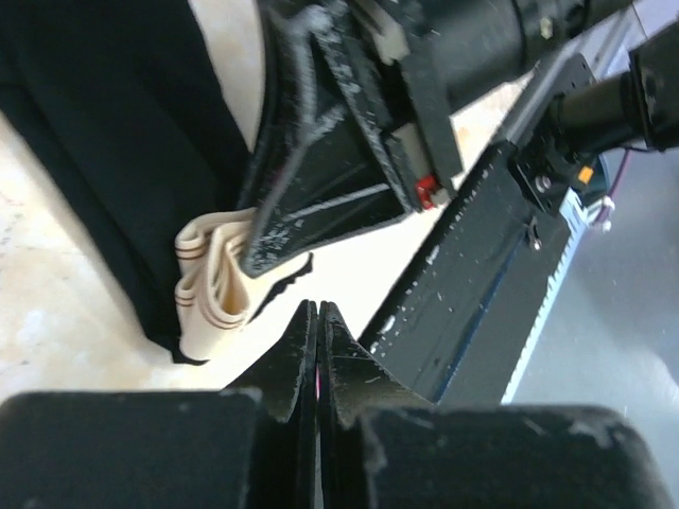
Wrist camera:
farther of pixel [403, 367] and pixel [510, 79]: pixel [403, 367]
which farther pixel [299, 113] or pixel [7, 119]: pixel [7, 119]
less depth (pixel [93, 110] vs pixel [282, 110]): pixel [282, 110]
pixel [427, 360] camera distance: 300 millimetres
